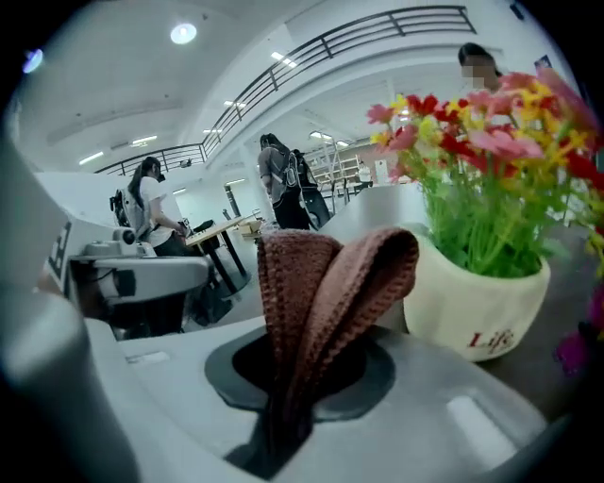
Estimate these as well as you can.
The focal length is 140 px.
<question>More than 500 mm between the camera and the spot at pixel (341,239)? Return a boolean.</question>
<answer>False</answer>
<question>How far away does the spot at pixel (270,141) sit from the point where this was shot? A rough figure will do.</question>
<answer>1226 mm, roughly.</answer>
<question>Estimate the real-world distance between the spot at pixel (341,239) and the spot at pixel (255,258). A rough figure will do.</question>
<answer>It's about 2178 mm.</answer>
<question>At what distance from the camera does the spot at pixel (283,349) appear? A rough figure will do.</question>
<answer>The depth is 69 mm.</answer>
<question>From the camera, how far is the spot at pixel (359,301)? A rough figure will do.</question>
<answer>Looks like 62 mm.</answer>
<question>Which one is closer up, the spot at pixel (343,327) or the spot at pixel (255,258)?</question>
<answer>I'd say the spot at pixel (343,327).</answer>
